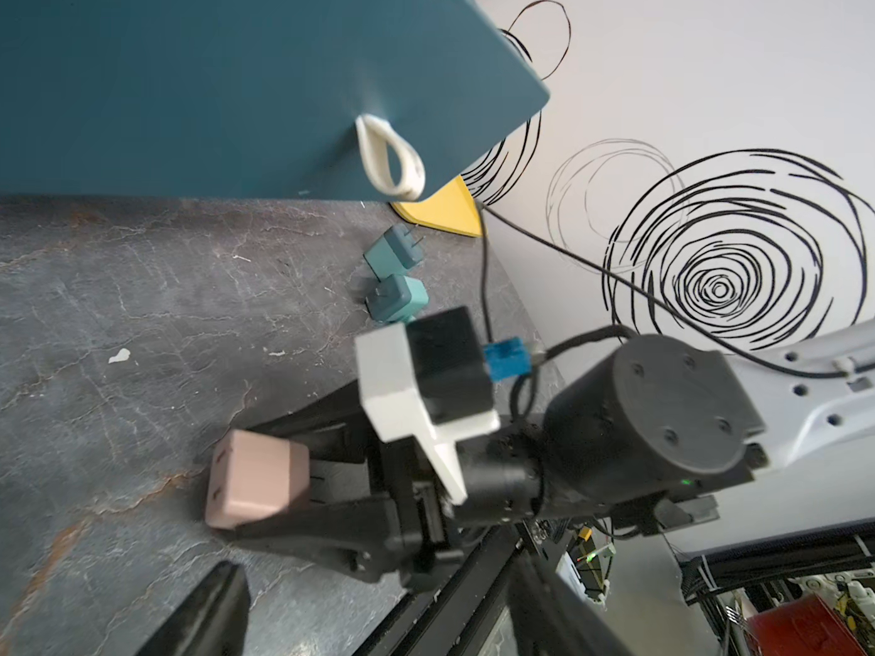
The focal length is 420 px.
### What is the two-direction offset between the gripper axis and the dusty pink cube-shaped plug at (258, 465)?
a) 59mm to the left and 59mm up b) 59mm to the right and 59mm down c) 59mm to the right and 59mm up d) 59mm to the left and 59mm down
d)

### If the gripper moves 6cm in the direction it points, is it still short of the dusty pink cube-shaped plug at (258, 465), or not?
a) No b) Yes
b)

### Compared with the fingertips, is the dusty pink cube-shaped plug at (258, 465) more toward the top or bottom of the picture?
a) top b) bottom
a)

